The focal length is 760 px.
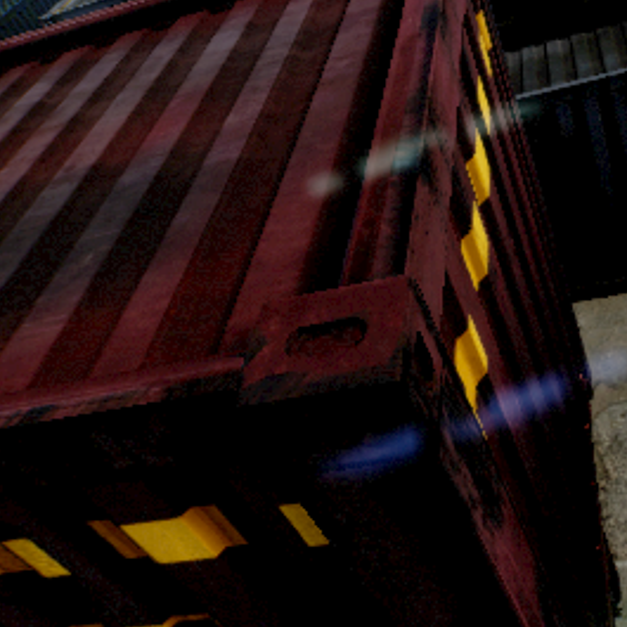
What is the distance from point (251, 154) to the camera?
2179 millimetres

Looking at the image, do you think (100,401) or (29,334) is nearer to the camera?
(100,401)

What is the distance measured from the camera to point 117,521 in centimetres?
169

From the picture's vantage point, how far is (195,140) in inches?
95.9

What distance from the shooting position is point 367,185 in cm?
158

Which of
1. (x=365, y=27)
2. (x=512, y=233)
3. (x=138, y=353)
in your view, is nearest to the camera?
(x=138, y=353)

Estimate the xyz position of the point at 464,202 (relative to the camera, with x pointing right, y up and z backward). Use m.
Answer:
(0.41, 0.30, -1.94)

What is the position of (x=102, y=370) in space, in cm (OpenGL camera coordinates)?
(-42, -11, -169)

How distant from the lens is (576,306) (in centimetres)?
924

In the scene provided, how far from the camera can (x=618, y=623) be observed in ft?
21.2

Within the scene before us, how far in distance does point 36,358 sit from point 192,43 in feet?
5.97

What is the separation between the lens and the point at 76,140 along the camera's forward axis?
283cm

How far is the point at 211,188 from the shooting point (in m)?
2.11

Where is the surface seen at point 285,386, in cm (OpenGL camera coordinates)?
(-3, -11, -124)

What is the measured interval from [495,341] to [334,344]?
0.83 m

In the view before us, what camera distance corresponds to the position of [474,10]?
294 centimetres

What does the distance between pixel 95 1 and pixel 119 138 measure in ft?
55.8

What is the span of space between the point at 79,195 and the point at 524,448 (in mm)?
1528

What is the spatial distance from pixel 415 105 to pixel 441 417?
0.81 m

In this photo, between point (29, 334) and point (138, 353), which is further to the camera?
point (29, 334)

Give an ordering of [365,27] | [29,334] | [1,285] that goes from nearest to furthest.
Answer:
[29,334], [1,285], [365,27]

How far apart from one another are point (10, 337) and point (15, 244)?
0.43 m
